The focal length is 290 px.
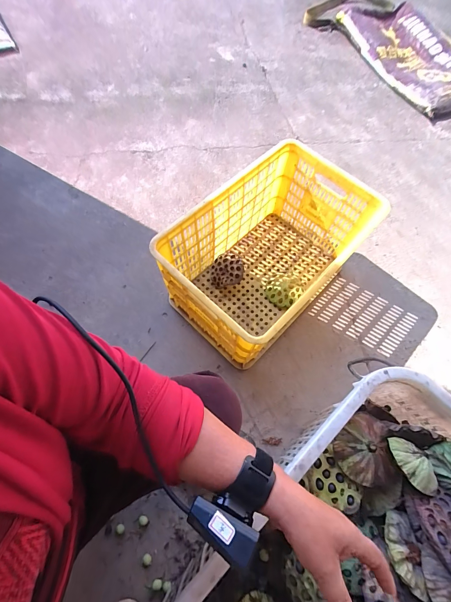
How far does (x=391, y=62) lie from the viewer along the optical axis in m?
1.636

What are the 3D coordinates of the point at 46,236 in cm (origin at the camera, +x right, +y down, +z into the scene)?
(-63.8, -23.0, 103.0)

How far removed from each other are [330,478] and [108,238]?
1.022 meters

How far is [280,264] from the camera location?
1035mm

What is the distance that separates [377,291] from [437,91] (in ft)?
4.105

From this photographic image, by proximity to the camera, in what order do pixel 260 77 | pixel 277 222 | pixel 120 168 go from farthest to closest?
pixel 260 77 > pixel 120 168 > pixel 277 222

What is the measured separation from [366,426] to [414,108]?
1.686m

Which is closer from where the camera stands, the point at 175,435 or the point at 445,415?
the point at 175,435

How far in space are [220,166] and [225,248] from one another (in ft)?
1.542

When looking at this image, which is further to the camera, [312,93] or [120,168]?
[312,93]

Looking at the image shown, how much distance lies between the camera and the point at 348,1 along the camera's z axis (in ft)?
6.283

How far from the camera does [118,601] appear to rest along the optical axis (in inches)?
25.32

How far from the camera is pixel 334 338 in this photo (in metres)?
0.941

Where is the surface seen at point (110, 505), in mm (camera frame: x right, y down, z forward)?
(-153, 273, 385)

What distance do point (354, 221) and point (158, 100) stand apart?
3.954ft

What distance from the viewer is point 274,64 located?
177.7 cm

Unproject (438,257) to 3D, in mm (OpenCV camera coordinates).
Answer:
(799, -164, 1088)

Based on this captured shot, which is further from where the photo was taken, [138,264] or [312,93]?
[312,93]

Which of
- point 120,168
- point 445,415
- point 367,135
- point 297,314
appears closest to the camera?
point 445,415

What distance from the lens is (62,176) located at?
1.244 meters

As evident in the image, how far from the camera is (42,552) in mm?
235

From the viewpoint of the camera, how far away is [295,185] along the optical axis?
96.1cm

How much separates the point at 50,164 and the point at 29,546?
143.6 cm
